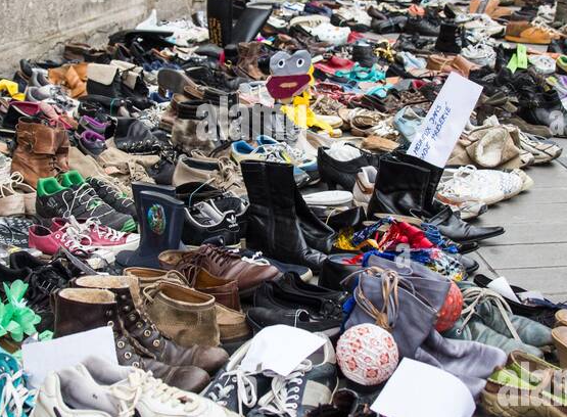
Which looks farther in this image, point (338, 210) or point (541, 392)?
point (338, 210)

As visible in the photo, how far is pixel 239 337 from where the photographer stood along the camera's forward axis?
349cm

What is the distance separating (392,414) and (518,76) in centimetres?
449

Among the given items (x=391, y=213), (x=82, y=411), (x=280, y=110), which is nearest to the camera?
(x=82, y=411)

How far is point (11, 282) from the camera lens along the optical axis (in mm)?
3712

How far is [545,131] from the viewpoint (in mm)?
6398

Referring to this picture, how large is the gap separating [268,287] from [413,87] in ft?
12.0

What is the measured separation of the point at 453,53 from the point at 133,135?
10.7 feet

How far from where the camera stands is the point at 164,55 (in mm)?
8055

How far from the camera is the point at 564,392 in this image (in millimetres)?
3055

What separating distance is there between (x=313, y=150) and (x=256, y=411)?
296 centimetres

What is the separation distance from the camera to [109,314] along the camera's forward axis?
10.7 feet

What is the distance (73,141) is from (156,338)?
102 inches

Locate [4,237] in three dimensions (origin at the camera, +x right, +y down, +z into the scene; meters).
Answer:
(-1.16, 0.12, 4.58)

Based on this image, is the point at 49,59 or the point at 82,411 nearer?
the point at 82,411

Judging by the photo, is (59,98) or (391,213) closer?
(391,213)

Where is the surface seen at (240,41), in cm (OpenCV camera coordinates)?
(-35, -135, 891)

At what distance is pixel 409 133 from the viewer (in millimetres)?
6114

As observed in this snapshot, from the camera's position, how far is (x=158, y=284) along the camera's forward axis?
3.48 metres

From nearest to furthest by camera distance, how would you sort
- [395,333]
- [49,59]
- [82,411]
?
[82,411] < [395,333] < [49,59]

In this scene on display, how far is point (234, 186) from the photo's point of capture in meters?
5.03

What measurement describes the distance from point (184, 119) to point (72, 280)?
2395 millimetres

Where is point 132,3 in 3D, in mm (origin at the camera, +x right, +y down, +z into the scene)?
(-1216, -1647, 8848)
